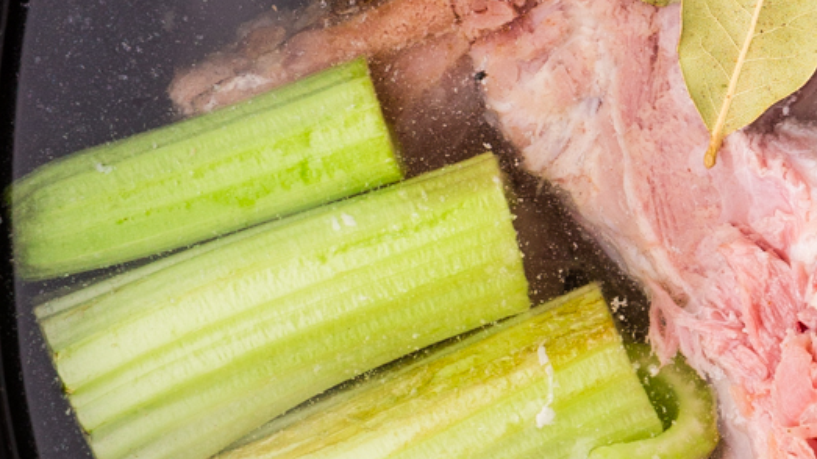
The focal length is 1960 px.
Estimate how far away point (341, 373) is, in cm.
32.9
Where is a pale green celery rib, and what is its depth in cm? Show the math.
Location: (277, 317)
Opposite edges: (75, 406), (508, 222)
Size in the image = √((508 - 75)² + (406 - 222)²) = 470 px
Actual size ≈ 7.8 cm
Depth = focal length · actual size / size in the image = 1960 · 7.8 / 470 = 32.5 cm
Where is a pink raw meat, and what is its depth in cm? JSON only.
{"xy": [758, 286], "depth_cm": 31.6}
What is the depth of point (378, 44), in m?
0.325
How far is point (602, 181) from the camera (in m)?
0.326
